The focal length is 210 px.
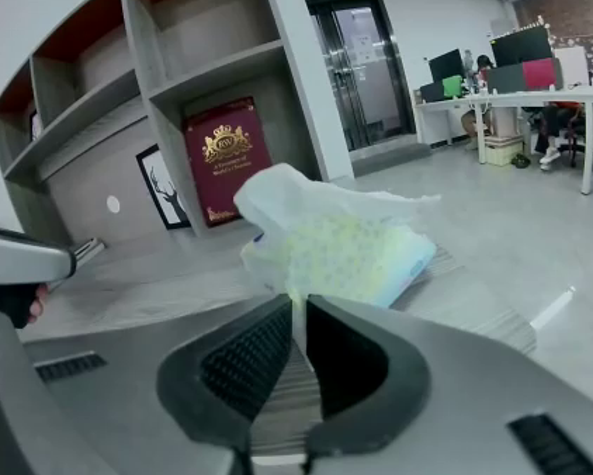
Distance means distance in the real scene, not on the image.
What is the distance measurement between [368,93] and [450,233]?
245.1cm

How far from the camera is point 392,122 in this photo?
2.73m

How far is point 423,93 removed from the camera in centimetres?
218.0

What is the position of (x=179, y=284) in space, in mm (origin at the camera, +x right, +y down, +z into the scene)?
(-151, 65, 260)

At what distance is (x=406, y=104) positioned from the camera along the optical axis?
2.56m

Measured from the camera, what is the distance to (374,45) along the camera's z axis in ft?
7.05

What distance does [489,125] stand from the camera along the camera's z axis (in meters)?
1.59

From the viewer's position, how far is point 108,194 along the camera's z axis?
0.46m

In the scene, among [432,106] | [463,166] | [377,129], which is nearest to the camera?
[463,166]

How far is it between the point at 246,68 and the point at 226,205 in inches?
10.06

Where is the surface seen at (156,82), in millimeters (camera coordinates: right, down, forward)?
(-265, -274, 283)

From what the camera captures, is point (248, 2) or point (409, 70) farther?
point (409, 70)

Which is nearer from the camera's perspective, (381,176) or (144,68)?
(144,68)

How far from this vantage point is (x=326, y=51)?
2.22 m

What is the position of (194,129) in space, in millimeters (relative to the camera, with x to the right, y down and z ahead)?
(-204, -205, 358)

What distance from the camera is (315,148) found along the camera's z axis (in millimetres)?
317

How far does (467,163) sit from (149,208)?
9.392ft

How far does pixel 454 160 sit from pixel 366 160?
1191 millimetres

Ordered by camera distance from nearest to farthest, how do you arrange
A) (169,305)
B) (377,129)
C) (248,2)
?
(169,305), (248,2), (377,129)

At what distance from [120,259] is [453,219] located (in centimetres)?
175.2

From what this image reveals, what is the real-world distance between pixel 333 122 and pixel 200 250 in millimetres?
370

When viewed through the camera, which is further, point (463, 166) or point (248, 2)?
point (463, 166)

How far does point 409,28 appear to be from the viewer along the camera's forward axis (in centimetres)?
190.0
